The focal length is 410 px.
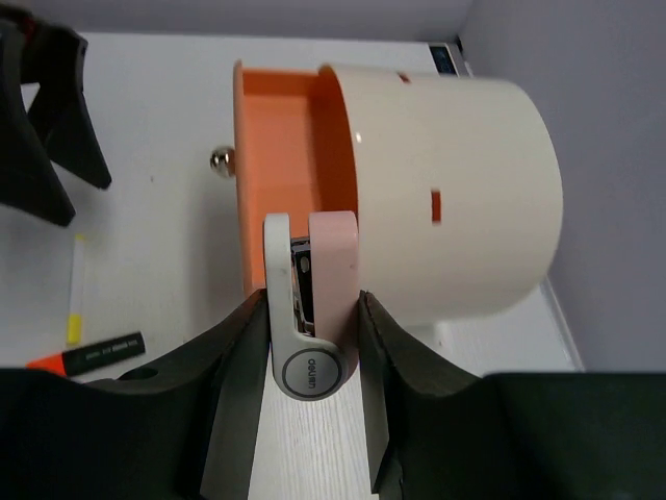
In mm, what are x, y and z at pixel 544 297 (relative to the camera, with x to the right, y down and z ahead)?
(289, 56, 553)

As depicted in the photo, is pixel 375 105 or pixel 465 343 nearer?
pixel 375 105

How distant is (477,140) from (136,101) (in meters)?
0.47

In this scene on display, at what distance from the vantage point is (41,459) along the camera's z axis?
1.41 inches

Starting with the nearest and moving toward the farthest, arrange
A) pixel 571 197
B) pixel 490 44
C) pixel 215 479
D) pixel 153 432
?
pixel 153 432
pixel 215 479
pixel 571 197
pixel 490 44

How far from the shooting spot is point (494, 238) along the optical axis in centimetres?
29.4

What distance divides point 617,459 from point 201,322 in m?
0.46

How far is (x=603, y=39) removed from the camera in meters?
0.47

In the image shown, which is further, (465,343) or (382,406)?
(465,343)

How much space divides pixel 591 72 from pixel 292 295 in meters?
0.53

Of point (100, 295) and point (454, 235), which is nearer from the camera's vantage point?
point (454, 235)

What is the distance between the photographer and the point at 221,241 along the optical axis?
0.49m

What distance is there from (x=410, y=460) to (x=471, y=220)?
24.7 centimetres

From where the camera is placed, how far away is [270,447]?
416 millimetres

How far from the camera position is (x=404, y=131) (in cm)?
28.0

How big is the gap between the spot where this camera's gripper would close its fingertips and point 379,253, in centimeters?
13.1

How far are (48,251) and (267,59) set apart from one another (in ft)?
1.33

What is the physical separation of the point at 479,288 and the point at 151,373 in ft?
0.93

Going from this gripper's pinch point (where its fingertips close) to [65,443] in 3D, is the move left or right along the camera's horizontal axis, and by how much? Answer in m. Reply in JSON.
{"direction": "left", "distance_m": 0.020}

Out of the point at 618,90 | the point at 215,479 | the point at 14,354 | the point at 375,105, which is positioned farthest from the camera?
the point at 618,90

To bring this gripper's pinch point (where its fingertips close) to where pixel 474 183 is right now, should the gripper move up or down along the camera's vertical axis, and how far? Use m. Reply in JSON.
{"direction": "up", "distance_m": 0.067}

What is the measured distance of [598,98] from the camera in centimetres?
47.9

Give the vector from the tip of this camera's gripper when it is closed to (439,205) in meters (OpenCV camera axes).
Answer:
(0.079, -0.051, 0.129)

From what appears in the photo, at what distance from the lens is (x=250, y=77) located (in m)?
0.34

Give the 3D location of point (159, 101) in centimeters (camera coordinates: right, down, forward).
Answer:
(-23.8, -21.2, 55.5)

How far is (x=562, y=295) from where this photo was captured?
558mm

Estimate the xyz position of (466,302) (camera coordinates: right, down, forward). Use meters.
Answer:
(0.108, 0.038, 0.331)
